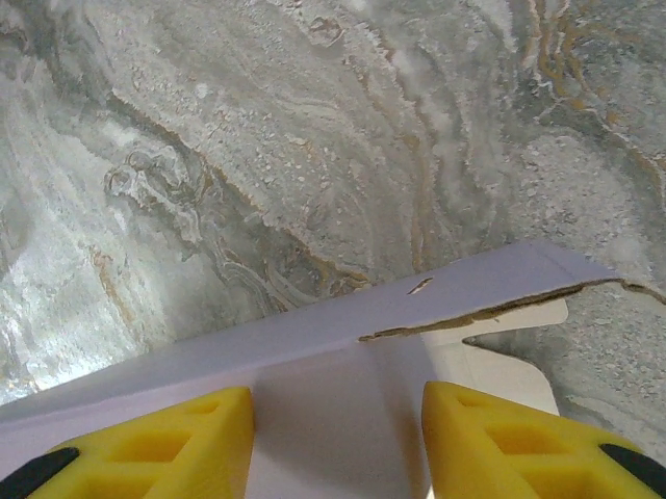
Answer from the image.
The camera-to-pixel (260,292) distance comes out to 10.2 inches.
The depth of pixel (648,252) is 7.1 inches.
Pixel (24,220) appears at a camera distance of 13.8 inches.
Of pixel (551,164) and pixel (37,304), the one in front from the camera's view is pixel (551,164).
